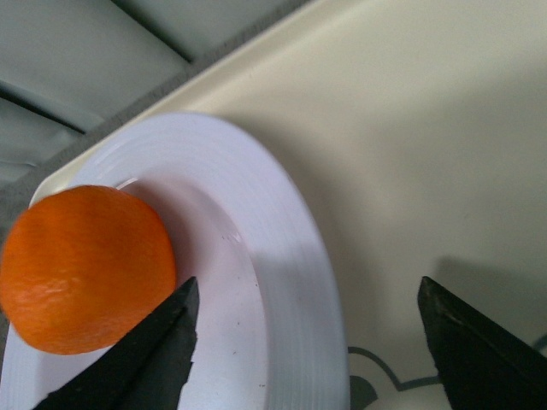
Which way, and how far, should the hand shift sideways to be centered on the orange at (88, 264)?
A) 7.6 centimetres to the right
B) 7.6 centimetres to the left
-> B
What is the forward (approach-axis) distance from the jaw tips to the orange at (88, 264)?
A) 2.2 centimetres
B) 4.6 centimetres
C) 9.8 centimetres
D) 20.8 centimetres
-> A
